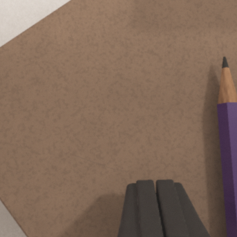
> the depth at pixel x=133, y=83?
12.4 cm
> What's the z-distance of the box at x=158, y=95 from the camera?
12.4 cm
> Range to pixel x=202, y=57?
12.7 cm
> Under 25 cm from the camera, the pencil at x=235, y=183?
yes
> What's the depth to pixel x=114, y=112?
12.2 cm
